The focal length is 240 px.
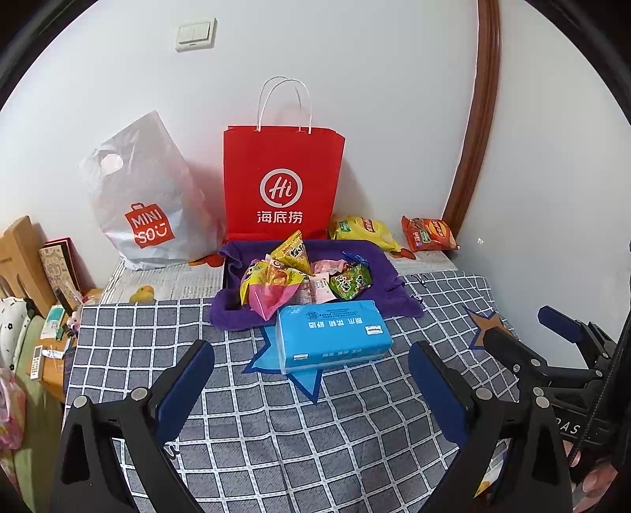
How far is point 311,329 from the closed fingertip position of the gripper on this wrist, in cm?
19.3

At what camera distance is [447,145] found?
581 millimetres

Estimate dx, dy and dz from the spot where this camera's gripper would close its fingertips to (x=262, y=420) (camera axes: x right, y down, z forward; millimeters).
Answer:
(-61, 151, 132)

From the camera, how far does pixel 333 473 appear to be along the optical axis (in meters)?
0.216

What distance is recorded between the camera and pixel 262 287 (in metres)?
0.348

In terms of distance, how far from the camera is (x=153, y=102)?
1.170 feet

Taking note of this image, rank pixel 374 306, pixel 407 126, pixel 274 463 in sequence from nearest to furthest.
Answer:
pixel 274 463 → pixel 374 306 → pixel 407 126

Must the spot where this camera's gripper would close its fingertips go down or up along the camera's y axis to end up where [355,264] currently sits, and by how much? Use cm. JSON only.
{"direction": "up", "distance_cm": 5.2}

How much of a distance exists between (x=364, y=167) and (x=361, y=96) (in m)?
0.195

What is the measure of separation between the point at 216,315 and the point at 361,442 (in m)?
0.279

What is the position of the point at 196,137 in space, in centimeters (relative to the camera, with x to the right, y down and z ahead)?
(-26.2, -31.3, 44.6)

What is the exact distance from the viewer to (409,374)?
342mm

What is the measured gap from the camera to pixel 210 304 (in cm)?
39.3

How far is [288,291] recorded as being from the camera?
0.369 metres

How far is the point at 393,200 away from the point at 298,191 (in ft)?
1.127

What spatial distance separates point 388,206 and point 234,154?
0.469 m

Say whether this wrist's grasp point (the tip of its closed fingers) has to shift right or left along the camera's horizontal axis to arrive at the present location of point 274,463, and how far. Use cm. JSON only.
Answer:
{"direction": "left", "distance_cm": 4.3}

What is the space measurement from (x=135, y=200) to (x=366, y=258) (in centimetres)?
50.6

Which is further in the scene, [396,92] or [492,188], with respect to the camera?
[492,188]

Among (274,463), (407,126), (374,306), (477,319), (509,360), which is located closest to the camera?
(509,360)

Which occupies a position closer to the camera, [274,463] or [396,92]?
[274,463]

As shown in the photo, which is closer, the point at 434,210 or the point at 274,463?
the point at 274,463

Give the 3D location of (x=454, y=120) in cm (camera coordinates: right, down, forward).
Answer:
(43.7, -46.6, 53.1)

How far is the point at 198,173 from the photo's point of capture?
500 mm

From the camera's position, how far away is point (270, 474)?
20.6cm

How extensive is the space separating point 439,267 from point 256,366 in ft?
1.728

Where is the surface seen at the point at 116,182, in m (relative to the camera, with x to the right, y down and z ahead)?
(-0.336, -0.157, 0.295)
